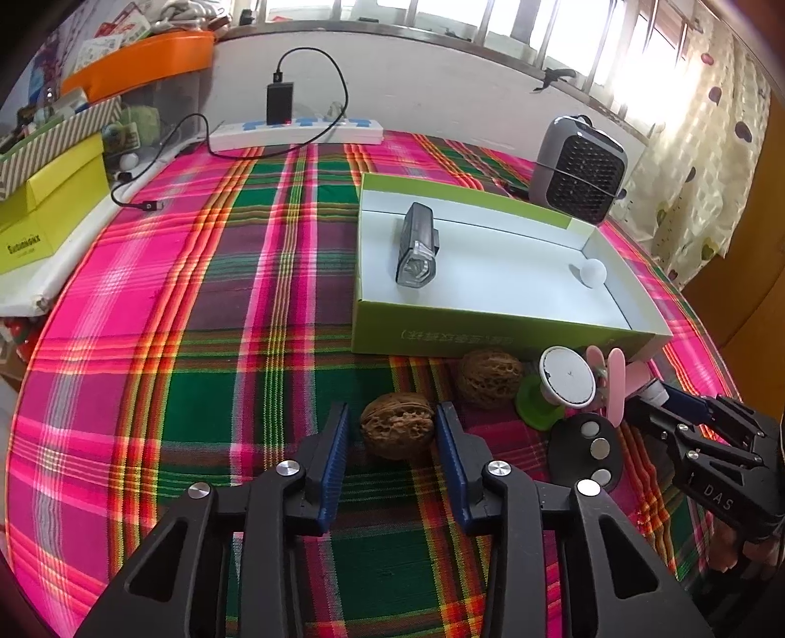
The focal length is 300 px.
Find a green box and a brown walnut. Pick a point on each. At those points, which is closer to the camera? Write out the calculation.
Green box: at (491, 339), depth ≈ 14.4 cm
Brown walnut: at (398, 425), depth ≈ 10.8 cm
Compare the depths: 10.8 < 14.4
Answer: brown walnut
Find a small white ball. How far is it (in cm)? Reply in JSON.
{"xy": [594, 270], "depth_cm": 21.8}
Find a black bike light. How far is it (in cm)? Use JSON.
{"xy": [417, 243], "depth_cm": 16.7}
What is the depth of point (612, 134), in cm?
47.2
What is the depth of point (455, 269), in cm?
20.4
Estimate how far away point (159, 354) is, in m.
0.13
